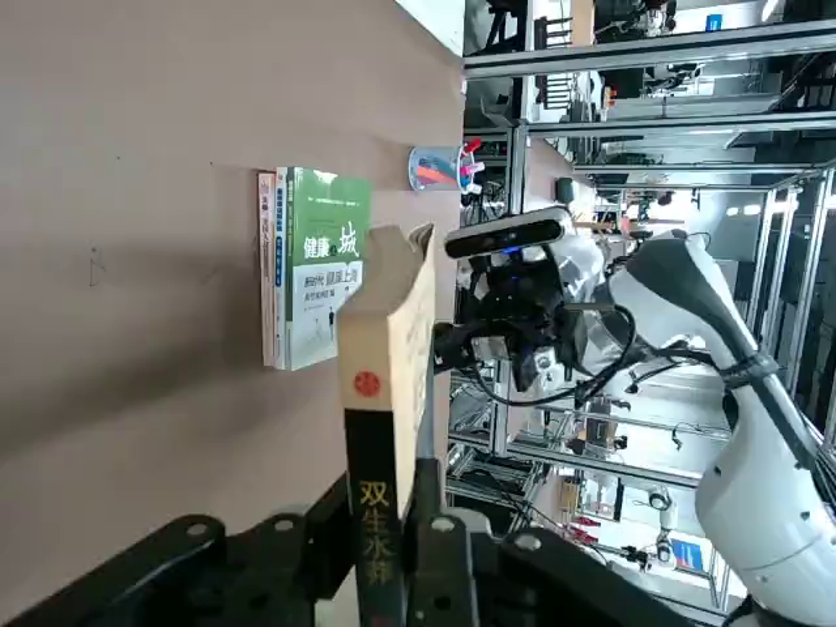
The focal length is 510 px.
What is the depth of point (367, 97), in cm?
77.4
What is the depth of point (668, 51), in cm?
95.0
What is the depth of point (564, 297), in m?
0.45
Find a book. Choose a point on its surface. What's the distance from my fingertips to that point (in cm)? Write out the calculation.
Where the fingertips would meet: pixel (393, 485), depth ≈ 15.6 cm
Book: pixel (320, 208), depth ≈ 62.1 cm
Ahead = object depth - fingertip depth = 62.1 - 15.6 = 46.5 cm
Right of the fingertips ≈ -11.4 cm
Down from the fingertips ≈ -18.8 cm
Distance = sqrt(ahead^2 + right^2 + down^2) = sqrt(46.5^2 + (-11.4)^2 + (-18.8)^2) = 51.4 cm
